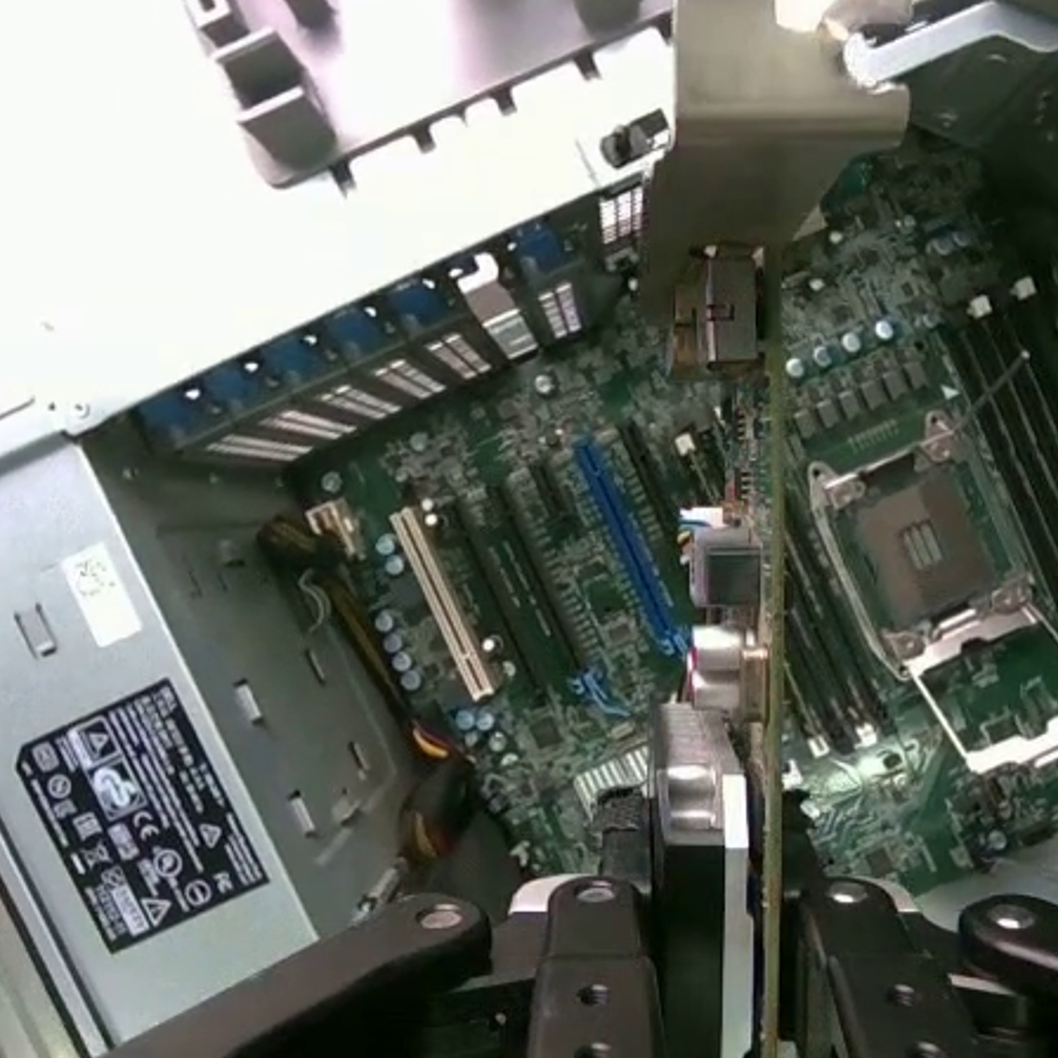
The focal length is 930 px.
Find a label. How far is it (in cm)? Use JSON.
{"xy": [121, 782], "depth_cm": 25.8}
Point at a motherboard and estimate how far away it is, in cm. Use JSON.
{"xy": [516, 520], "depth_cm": 39.4}
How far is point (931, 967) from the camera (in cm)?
8.9
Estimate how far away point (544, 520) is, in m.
0.402
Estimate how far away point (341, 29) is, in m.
0.406
